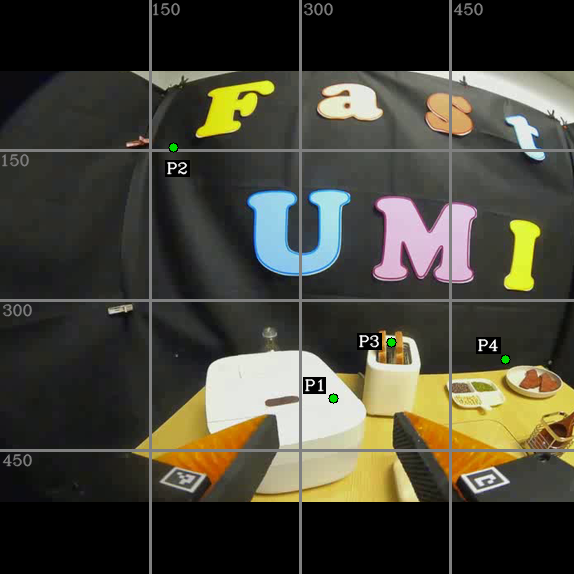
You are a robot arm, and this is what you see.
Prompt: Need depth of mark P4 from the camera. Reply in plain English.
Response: Close to 0.677 m.

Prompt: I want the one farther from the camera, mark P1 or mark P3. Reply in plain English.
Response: I think mark P3.

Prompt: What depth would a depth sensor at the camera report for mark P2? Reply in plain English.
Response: Maybe 0.846 m.

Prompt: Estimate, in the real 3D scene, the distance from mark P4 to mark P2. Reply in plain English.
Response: Straight line: 1.551 m.

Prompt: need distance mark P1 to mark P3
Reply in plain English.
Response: Roughly 0.294 m.

